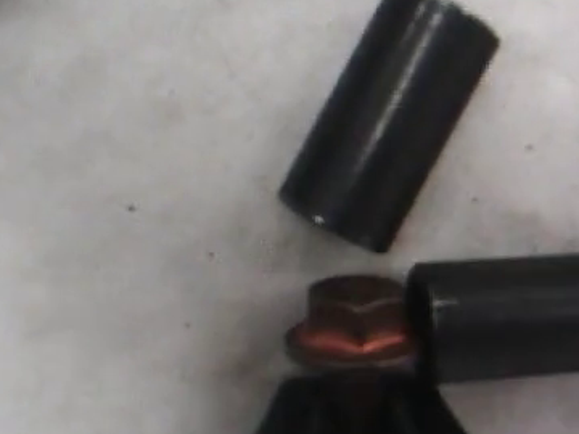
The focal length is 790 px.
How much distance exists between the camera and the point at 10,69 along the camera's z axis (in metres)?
0.11

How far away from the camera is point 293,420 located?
0.333ft

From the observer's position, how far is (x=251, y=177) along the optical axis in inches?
4.55

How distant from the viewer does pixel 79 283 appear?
11.6 centimetres

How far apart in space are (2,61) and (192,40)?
0.03 metres

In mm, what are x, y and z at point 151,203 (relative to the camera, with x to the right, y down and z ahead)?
(-20, -2, 115)

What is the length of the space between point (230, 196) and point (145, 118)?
0.02m

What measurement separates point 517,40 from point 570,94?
12mm

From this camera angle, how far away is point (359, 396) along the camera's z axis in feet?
0.35

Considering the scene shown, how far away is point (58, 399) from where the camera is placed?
11.7cm

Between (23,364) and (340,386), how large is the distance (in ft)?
0.15

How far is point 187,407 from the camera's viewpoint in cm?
11.9

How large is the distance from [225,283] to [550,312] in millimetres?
47

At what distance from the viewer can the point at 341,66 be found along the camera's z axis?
115mm

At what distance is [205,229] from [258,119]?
0.02 metres

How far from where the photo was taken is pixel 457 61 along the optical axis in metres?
0.10

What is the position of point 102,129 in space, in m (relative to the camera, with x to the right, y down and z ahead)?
(-0.026, -0.012, 0.113)

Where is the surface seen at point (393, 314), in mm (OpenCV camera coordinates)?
(14, 13, 107)
